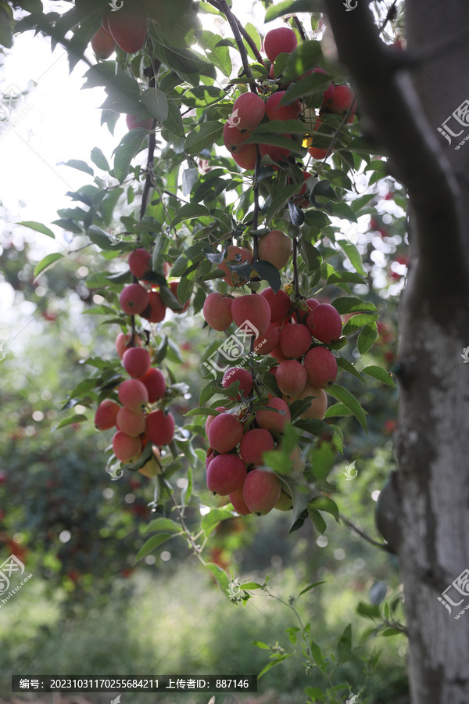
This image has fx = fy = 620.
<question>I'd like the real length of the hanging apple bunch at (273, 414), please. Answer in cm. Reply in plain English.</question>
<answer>About 26.4 cm, I think.</answer>
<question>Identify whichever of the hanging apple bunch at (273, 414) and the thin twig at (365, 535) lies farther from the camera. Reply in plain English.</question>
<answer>The more distant is the thin twig.</answer>
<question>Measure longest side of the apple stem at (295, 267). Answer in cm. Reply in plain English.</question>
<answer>6.1 cm, roughly.</answer>
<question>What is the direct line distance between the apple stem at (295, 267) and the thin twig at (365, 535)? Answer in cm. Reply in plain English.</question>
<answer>Around 34.7 cm, point to point.</answer>
